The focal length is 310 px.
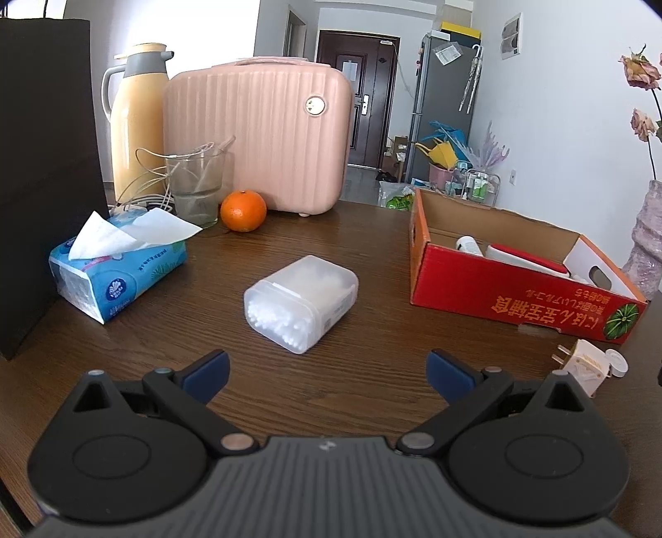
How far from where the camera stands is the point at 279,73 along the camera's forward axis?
354mm

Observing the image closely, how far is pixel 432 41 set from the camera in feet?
6.958

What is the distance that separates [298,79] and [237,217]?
207mm

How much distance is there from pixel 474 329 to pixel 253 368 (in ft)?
0.693

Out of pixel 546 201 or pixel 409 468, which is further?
pixel 546 201

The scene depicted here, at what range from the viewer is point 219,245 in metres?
0.377

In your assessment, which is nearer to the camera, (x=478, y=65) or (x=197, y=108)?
(x=197, y=108)

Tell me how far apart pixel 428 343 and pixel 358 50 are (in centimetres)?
474.9

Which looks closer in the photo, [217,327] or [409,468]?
[409,468]

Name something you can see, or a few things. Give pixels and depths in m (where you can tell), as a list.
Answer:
- black bag [41, 165]
- small white cap [616, 362]
- cream plug adapter [584, 366]: 0.193 m
- pink case [260, 137]: 0.405 m
- tissue pack [116, 272]: 0.230 m
- box [513, 289]: 0.269 m

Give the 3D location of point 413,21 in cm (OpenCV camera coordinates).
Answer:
(120.4, -362.5, 317.3)

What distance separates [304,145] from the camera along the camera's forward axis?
1.336 feet

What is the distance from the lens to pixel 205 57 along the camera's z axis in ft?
6.782

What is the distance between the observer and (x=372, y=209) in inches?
21.56

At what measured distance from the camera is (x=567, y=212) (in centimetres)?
100.5

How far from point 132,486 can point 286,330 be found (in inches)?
7.55

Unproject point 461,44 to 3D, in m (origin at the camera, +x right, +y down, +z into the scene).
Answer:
(1.253, -2.194, 2.125)

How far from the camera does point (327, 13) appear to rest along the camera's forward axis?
3313mm
